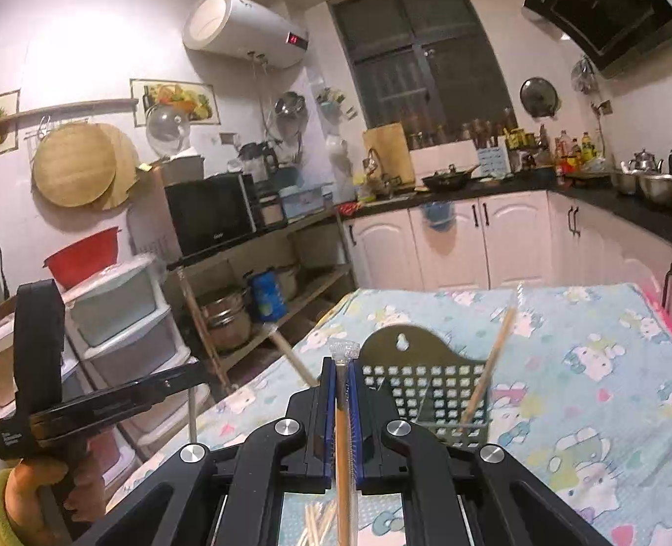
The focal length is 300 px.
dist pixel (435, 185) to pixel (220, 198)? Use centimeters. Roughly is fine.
~121 centimeters.
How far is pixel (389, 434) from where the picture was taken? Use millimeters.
~73 millimeters.
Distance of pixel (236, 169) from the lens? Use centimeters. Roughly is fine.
~156 centimeters.
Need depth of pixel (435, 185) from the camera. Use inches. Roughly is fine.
~66 inches.
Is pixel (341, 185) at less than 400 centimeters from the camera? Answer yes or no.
Yes.
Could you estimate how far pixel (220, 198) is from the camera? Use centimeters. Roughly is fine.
~109 centimeters.
